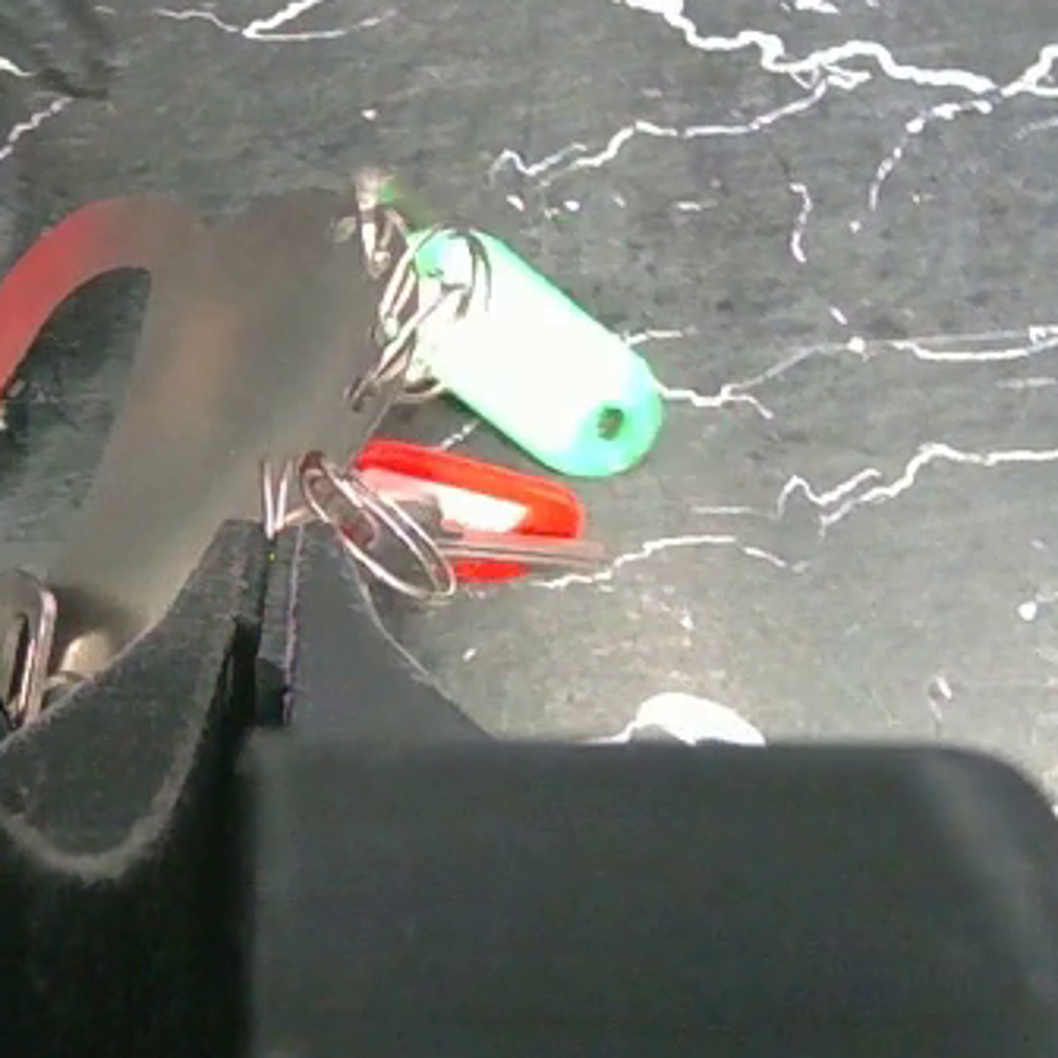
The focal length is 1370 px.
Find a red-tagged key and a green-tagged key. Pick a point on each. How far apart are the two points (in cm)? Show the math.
Red-tagged key: pixel (495, 502), depth ~ 20.0 cm
Green-tagged key: pixel (524, 357), depth ~ 19.7 cm
Difference in the image plane ~ 2.1 cm
Depth difference = 20.0 - 19.7 = 0.3 cm
Distance = sqrt(difference in the image plane**2 + depth difference**2) = sqrt(2.1**2 + 0.3**2) = 2.1 cm
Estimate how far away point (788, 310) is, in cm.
22.0
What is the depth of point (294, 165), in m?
0.23
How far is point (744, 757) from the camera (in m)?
0.03
